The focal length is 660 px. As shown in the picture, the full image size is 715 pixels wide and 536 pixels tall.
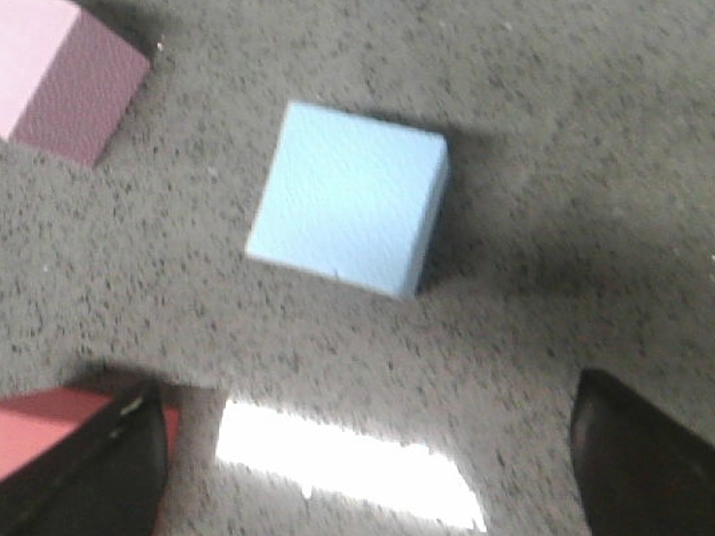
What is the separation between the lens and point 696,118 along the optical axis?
27.5 cm

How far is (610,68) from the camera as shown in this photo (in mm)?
282

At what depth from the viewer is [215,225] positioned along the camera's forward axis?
30.4cm

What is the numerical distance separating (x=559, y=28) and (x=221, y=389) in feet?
0.720

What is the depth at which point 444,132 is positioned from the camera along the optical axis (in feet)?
0.953

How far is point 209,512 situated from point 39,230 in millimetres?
153

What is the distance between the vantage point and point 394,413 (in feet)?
0.939

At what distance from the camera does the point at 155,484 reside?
11.0 cm

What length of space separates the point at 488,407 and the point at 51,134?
21.6 centimetres

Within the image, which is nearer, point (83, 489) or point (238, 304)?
point (83, 489)

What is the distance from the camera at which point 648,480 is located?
90 mm

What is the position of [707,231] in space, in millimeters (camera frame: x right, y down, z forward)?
(145, -15, 272)

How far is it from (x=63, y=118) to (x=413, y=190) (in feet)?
0.511

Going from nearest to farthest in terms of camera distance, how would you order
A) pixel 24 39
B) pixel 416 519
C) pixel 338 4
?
pixel 24 39, pixel 416 519, pixel 338 4

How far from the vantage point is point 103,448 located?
9.1 cm

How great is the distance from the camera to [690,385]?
0.883ft

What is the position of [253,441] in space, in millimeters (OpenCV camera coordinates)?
(-46, 76, 295)

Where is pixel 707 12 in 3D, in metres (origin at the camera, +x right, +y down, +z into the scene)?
(0.149, -0.109, 0.278)

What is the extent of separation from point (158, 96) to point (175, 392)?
0.453 feet

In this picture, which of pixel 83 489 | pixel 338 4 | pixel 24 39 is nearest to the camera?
pixel 83 489

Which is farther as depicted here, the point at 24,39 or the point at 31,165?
the point at 31,165

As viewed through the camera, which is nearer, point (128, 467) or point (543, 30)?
point (128, 467)

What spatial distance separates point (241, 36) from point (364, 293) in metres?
0.134
